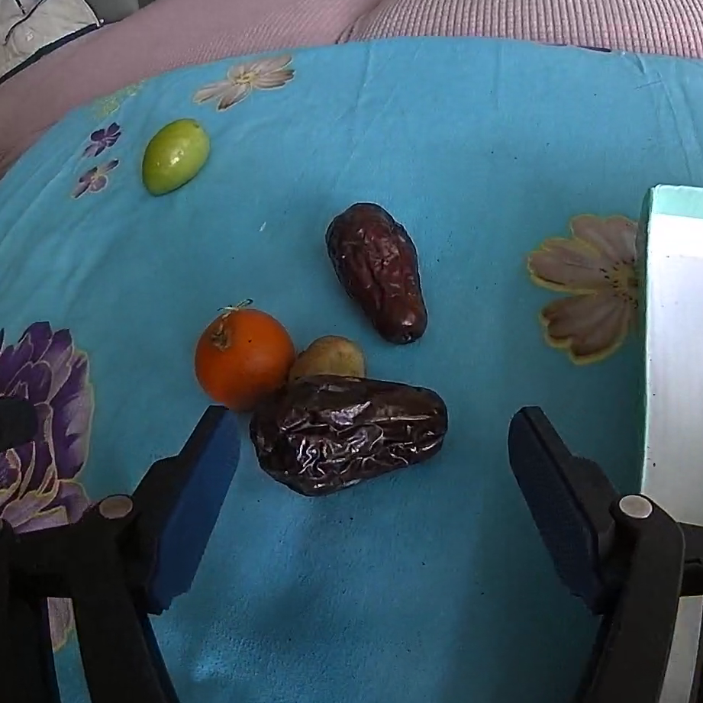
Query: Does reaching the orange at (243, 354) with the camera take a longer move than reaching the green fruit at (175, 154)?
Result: no
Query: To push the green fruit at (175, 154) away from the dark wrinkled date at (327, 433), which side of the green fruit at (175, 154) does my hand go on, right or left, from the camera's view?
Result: right
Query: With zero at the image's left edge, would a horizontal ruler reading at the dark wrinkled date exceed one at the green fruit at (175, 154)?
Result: yes
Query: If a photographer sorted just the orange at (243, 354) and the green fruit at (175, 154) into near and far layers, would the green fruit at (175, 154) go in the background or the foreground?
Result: the background
